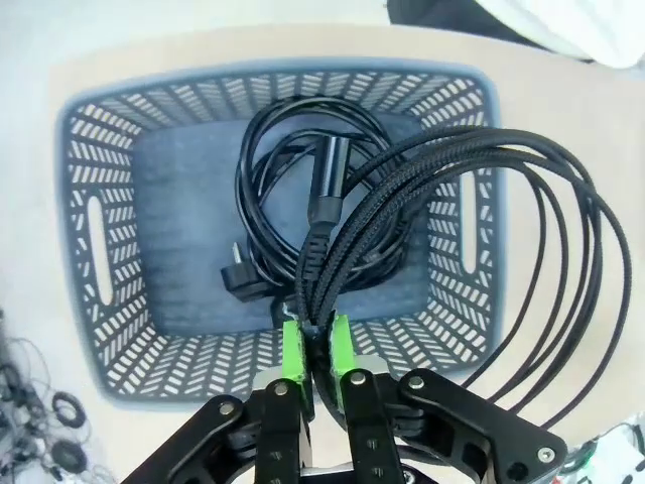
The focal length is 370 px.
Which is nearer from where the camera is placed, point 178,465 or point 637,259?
point 178,465

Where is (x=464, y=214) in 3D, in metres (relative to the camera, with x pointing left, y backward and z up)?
(-0.115, -0.285, 0.027)

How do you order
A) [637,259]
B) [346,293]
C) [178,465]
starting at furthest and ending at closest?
1. [637,259]
2. [346,293]
3. [178,465]

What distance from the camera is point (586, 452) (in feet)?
1.638

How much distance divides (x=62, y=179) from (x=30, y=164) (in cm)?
17.7

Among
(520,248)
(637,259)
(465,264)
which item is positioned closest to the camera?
(465,264)

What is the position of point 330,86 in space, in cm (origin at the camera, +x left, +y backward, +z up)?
(-0.5, -24.7, 11.6)

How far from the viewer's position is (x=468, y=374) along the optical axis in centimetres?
25.1

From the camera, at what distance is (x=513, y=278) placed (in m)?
0.382

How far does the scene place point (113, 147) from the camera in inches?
10.28

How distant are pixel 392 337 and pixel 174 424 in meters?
0.262

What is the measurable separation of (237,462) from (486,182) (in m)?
0.240

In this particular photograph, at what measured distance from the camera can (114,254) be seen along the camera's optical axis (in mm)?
262

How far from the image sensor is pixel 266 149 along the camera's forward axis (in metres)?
0.322

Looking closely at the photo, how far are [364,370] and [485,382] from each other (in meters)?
0.366

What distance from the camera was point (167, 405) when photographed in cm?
23.0

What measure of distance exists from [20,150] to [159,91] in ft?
0.778

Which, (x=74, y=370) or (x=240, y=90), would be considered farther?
(x=74, y=370)

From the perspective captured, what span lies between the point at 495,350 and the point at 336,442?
0.228m

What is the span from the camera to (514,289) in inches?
15.16

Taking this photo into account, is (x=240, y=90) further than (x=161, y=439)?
No

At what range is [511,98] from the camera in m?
0.348

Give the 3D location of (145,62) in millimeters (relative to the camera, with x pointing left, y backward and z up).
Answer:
(175, -297, 182)
